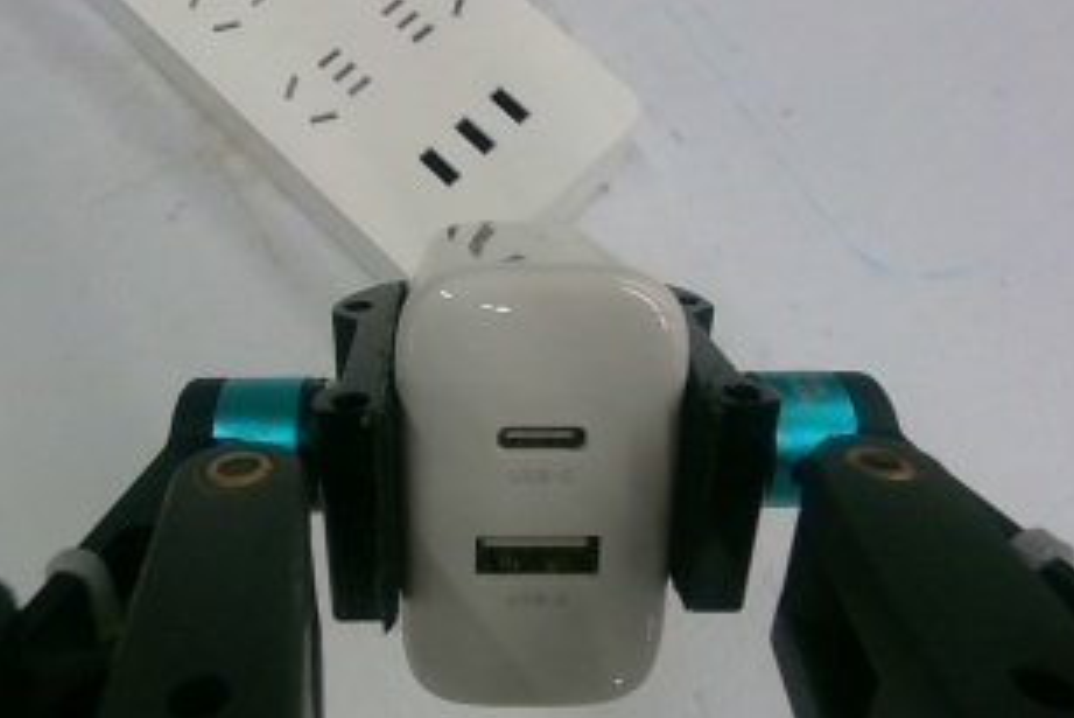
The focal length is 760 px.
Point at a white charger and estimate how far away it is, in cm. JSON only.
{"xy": [540, 362], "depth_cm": 9.0}
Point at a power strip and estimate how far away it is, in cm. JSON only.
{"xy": [400, 89], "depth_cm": 21.7}
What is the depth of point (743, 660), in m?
0.211
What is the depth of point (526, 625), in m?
0.099
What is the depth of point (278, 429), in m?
0.091
